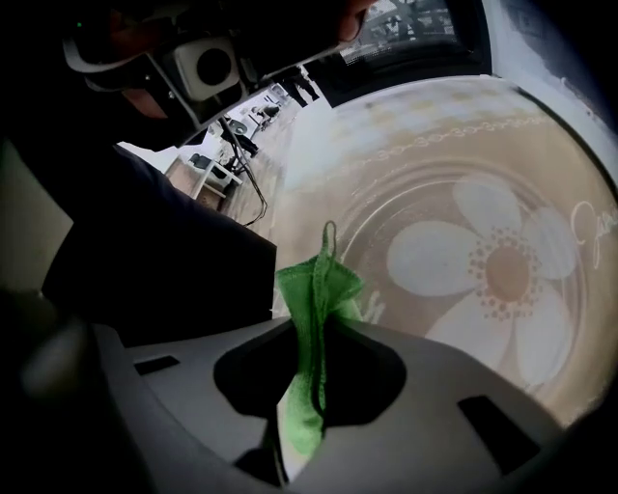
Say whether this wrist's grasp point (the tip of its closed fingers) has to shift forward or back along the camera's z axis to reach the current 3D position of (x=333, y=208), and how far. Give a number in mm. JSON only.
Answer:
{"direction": "forward", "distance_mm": 55}

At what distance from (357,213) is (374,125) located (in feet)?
0.530

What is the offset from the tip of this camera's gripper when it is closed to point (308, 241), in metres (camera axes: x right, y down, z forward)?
(0.004, -0.057, 0.058)

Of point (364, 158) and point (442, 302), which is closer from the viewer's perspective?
point (442, 302)

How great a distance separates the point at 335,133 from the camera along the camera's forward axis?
220 millimetres

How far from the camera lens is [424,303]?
83 millimetres

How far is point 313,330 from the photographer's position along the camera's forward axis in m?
0.091

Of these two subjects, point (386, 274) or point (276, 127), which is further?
point (276, 127)

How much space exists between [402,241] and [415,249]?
0.041ft

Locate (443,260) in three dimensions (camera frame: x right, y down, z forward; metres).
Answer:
(0.097, 0.011, 0.085)

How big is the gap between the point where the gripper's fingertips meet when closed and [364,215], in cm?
10.5

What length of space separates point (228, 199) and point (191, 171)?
3.065ft

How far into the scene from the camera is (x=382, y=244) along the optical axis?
11.6 centimetres

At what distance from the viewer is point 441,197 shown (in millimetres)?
98

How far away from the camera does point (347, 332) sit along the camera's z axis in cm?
7.7

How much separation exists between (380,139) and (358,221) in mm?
129

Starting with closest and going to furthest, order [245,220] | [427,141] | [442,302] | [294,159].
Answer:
[442,302]
[427,141]
[294,159]
[245,220]

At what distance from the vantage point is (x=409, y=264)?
0.324ft

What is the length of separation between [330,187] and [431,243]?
0.128 meters

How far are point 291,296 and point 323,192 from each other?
0.445 ft

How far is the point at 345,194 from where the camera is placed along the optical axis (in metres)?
0.159

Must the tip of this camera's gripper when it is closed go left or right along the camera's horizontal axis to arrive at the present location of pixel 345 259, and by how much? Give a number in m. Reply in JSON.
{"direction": "right", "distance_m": 0.039}

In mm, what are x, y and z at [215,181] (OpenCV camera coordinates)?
(-1803, -1205, 2372)

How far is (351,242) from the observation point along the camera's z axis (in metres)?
0.134

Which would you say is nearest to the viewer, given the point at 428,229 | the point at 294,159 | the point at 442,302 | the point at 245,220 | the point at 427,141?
the point at 442,302

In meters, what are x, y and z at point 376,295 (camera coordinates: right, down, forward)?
(0.051, 0.039, 0.105)
